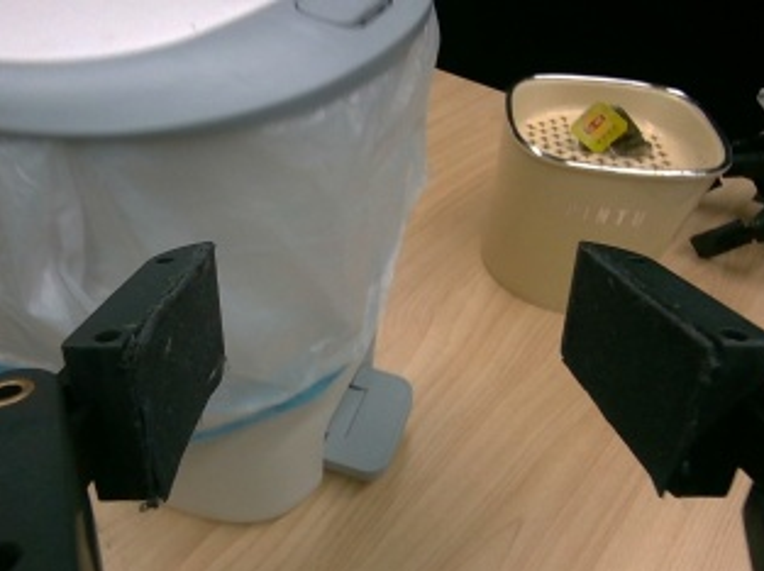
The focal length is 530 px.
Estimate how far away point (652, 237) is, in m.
0.36
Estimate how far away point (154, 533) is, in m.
0.29
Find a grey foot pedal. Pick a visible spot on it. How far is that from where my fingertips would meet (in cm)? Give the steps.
Where the fingertips would meet: pixel (406, 302), depth ≈ 11.2 cm
Grey foot pedal: pixel (372, 423), depth ≈ 30.7 cm
Forward = object depth - fingertip depth = 30.7 - 11.2 = 19.5 cm
Right of the fingertips ≈ -0.2 cm
Down from the fingertips ≈ 7.3 cm
Straight-line distance = √(forward² + right² + down²) = √(19.5² + (-0.2)² + 7.3²) = 20.8 cm
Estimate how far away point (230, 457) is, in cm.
23.1
